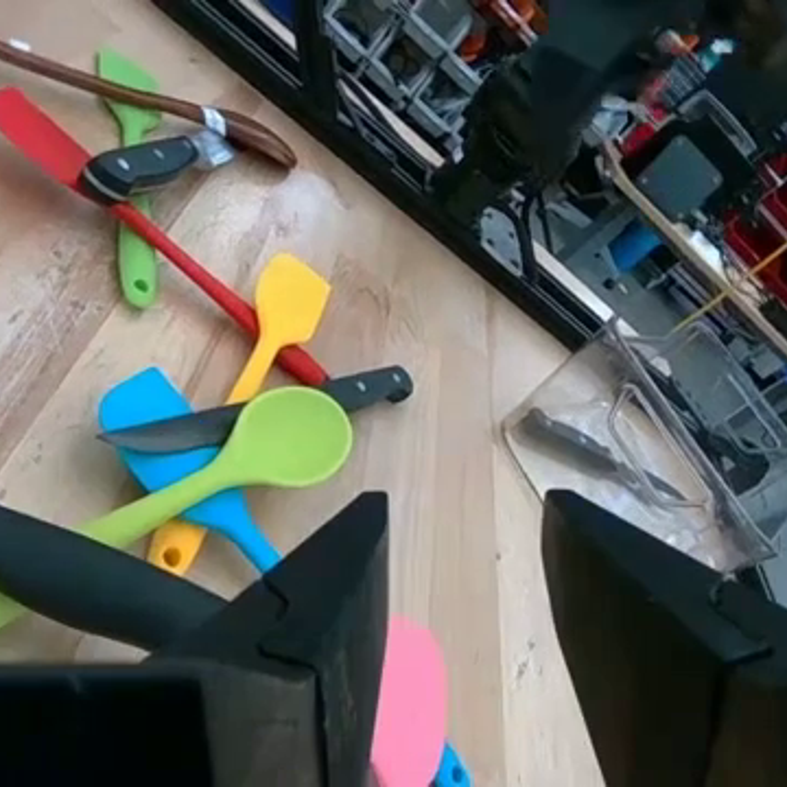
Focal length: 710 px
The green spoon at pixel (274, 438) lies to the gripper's left.
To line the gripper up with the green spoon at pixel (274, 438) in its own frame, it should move 6.0 cm to the left and 6.0 cm down.
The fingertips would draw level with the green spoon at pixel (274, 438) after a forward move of 16.5 cm.
